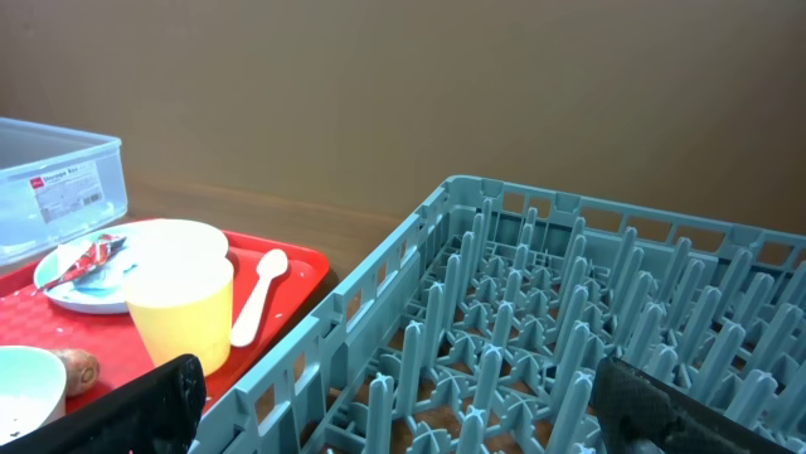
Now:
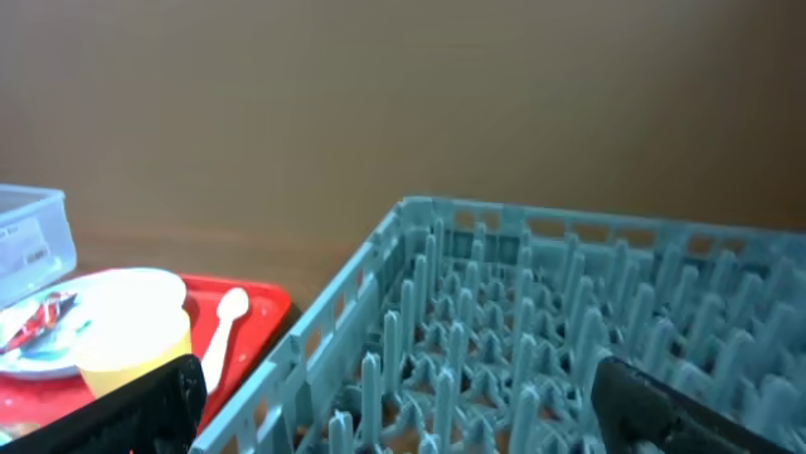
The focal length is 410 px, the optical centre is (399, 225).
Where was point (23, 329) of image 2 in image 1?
[76, 265]
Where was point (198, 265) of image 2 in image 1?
[241, 222]
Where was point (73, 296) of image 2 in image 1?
[123, 240]
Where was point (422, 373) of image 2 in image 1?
[461, 352]
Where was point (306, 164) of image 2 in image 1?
[355, 133]
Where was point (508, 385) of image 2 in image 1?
[550, 374]
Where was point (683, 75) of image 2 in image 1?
[779, 64]
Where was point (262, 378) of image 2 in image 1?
[304, 332]
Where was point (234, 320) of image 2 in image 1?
[273, 279]
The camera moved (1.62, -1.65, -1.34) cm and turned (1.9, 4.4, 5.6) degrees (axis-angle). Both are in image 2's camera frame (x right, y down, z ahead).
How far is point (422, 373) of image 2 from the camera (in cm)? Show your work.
Match in image 1: (461, 352)
Lens distortion: small
Without the rotation = (461, 352) rotated by (-1.9, -4.4, -5.6) degrees = (442, 361)
Parallax in x = 442 − 422 = 20 px
Pixels from centre = 442 − 399 = 43 px
Depth = (focal length × move right − pixels from centre × move ahead) / parallax = (410 × 1.62 − 43 × (-1.34)) / 20 = (664.2 − (-57.62)) / 20 = 721.82 / 20 = 36.1 cm
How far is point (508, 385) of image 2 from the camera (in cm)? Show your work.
Match in image 1: (550, 374)
Lens distortion: small
Without the rotation = (550, 374) rotated by (-1.9, -4.4, -5.6) degrees = (531, 372)
Parallax in x = 531 − 508 = 23 px
Pixels from centre = 531 − 399 = 132 px
Depth = (focal length × move right − pixels from centre × move ahead) / parallax = (410 × 1.62 − 132 × (-1.34)) / 23 = (664.2 − (-176.88)) / 23 = 841.08 / 23 = 36.6 cm
